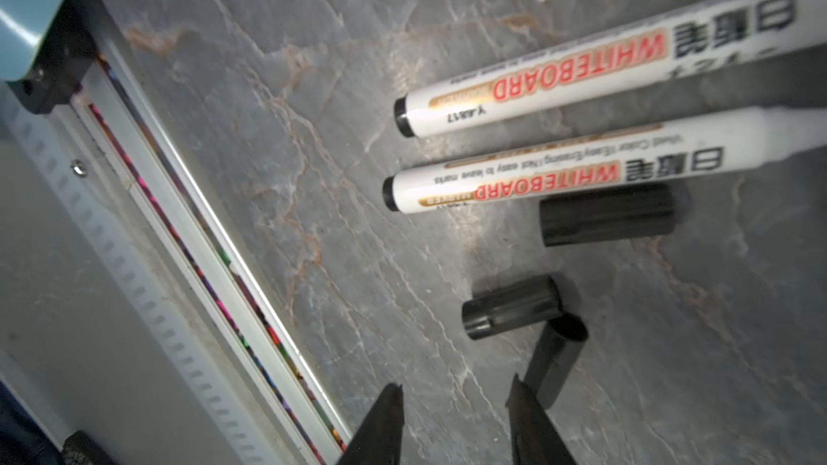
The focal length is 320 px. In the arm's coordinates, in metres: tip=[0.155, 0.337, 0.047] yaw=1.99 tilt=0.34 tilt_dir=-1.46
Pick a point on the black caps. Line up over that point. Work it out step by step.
Black caps: at (513, 306)
Going straight down, the gripper lands at: (472, 344)
Offset right in the image ≈ 0.014 m
Offset up in the image ≈ 0.017 m
Image right, in the arm's axes = (cos(yaw), sin(yaw)) = (cos(1.99), sin(1.99)) = (-0.407, 0.913)
Image up, in the arm's axes = (-sin(yaw), cos(yaw)) = (-0.913, -0.407)
Move = offset right · image right + offset up · image up = 0.014 · (-0.407, 0.913) + 0.017 · (-0.913, -0.407) = (-0.021, 0.006) m
Target = tip + move = (0.155, 0.337) + (-0.021, 0.006) = (0.134, 0.343) m
Distance to move = √((-0.021)² + 0.006²) = 0.022 m
Lined up before the move (within 0.02 m)? 0.022 ≥ 0.02, so no
